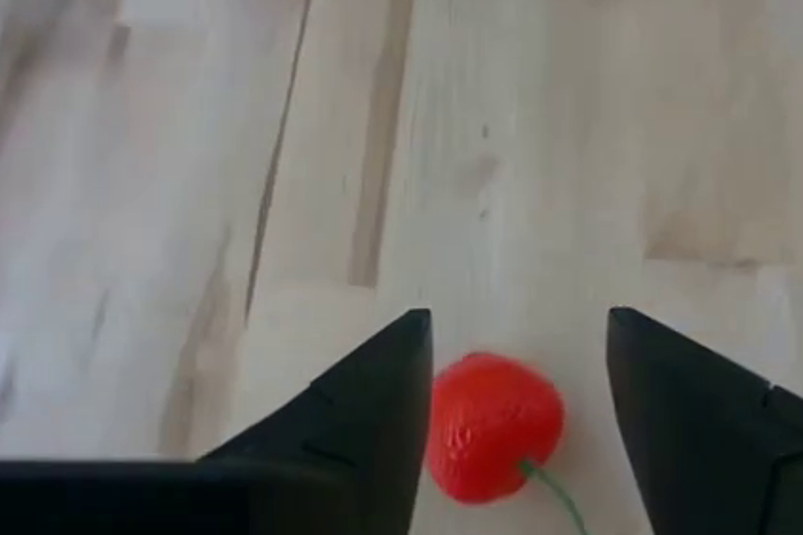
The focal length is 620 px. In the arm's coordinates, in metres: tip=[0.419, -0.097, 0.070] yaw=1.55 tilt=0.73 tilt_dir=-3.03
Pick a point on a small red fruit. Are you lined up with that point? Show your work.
Small red fruit: pixel (497, 406)
Spot straight below the gripper: (533, 377)
Offset right in the picture ≈ -0.010 m
Offset up in the picture ≈ -0.008 m
Picture right, in the arm's axes = (cos(yaw), sin(yaw)) = (cos(1.55), sin(1.55)) = (0.021, 1.000)
Picture up, in the arm's axes = (-sin(yaw), cos(yaw)) = (-1.000, 0.021)
Move = offset right · picture right + offset up · picture up = -0.010 · (0.021, 1.000) + (-0.008) · (-1.000, 0.021) = (0.008, -0.010) m
Goal = tip + move = (0.419, -0.097) + (0.008, -0.010) = (0.427, -0.107) m
Distance to move = √(0.008² + (-0.010)²) = 0.013 m
Lined up (within 0.02 m)? 0.013 < 0.02, so yes
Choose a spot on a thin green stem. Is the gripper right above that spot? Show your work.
Thin green stem: pixel (531, 471)
Spot straight below the gripper: (533, 377)
Offset right in the picture ≈ -0.002 m
Offset up in the picture ≈ -0.024 m
Picture right, in the arm's axes = (cos(yaw), sin(yaw)) = (cos(1.55), sin(1.55)) = (0.021, 1.000)
Picture up, in the arm's axes = (-sin(yaw), cos(yaw)) = (-1.000, 0.021)
Move = offset right · picture right + offset up · picture up = -0.002 · (0.021, 1.000) + (-0.024) · (-1.000, 0.021) = (0.024, -0.003) m
Goal = tip + move = (0.419, -0.097) + (0.024, -0.003) = (0.443, -0.100) m
Distance to move = √(0.024² + (-0.003)²) = 0.024 m
Lined up (within 0.02 m)? 0.024 ≥ 0.02, so no
